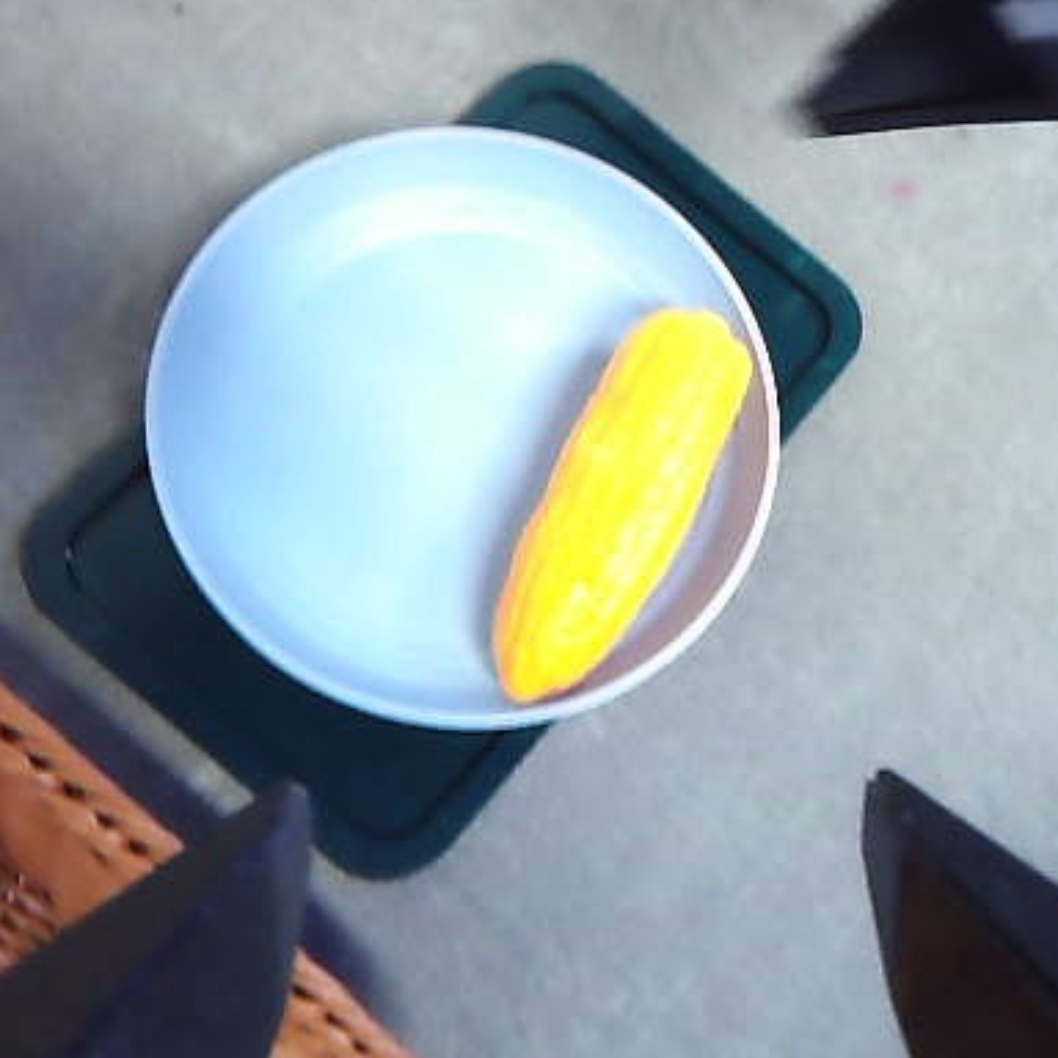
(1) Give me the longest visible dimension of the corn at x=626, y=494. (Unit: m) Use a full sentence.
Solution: The span of the corn at x=626, y=494 along its longest direction is 0.142 metres.
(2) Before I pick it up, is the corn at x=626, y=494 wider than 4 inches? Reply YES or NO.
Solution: NO
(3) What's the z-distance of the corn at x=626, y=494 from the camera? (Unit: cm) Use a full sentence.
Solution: The corn at x=626, y=494 is at a depth of 39.4 centimetres.
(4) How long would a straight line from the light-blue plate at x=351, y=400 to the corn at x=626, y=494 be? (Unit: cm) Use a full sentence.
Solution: The distance from the light-blue plate at x=351, y=400 to the corn at x=626, y=494 is 10.5 centimetres.
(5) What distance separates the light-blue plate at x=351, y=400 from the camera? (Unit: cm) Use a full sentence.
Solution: The z-distance from the camera to the light-blue plate at x=351, y=400 is 42.8 centimetres.
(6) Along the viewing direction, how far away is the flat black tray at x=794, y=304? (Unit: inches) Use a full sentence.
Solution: From the lens, the flat black tray at x=794, y=304 is about 18.3 inches away.
